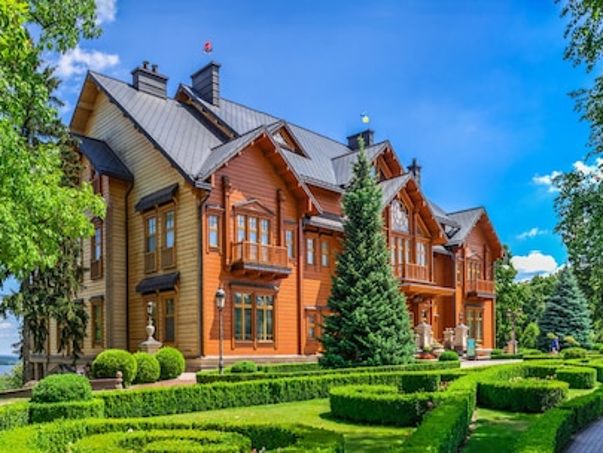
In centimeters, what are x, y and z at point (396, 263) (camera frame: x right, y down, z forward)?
(528, 203, 3510)

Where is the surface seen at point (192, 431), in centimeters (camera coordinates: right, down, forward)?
(-181, 340, 1044)

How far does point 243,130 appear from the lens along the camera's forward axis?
32826 mm

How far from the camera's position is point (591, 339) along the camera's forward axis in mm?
53506

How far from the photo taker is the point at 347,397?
14.8 m

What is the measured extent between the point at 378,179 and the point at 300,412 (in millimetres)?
22584

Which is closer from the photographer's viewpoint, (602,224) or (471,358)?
(602,224)

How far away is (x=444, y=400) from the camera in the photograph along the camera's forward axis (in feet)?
42.0

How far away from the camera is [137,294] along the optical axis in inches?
1126

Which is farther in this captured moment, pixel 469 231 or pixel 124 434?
pixel 469 231

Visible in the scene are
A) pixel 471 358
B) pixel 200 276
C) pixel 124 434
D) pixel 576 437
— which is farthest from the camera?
pixel 471 358

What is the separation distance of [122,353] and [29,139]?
40.1 ft

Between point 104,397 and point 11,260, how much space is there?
5677mm

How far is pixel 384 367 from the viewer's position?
22948 mm

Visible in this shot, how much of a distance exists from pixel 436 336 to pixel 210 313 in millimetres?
19231

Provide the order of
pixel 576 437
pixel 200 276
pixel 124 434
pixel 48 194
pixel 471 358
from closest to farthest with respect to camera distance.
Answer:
pixel 124 434, pixel 576 437, pixel 48 194, pixel 200 276, pixel 471 358

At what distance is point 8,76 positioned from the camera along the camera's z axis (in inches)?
691

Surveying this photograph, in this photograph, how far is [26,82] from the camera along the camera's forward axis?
58.8ft

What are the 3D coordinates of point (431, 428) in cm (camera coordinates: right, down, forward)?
(193, 300, 943)

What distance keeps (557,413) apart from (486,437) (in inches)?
56.1

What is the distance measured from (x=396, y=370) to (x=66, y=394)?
44.7 feet

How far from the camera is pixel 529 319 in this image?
66498 mm

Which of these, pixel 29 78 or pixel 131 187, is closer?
pixel 29 78
